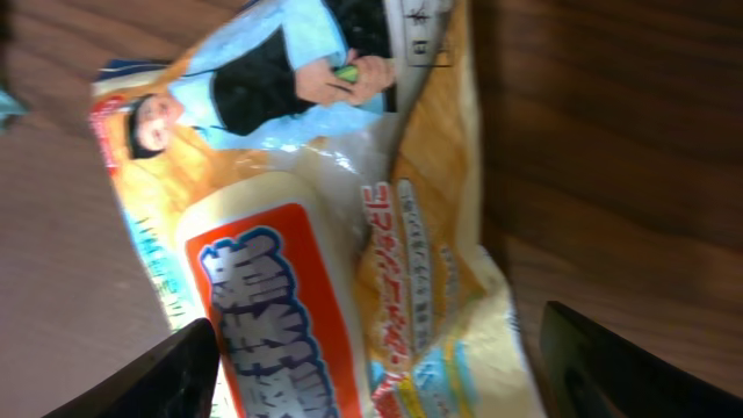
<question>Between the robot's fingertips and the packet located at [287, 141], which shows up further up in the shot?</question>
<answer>the packet located at [287, 141]</answer>
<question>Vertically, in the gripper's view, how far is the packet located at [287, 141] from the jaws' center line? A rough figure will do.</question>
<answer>up 5 centimeters</answer>
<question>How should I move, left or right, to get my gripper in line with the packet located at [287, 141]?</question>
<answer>left</answer>
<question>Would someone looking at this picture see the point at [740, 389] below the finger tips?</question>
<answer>yes</answer>
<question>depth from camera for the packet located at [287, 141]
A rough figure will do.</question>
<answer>8 centimeters</answer>
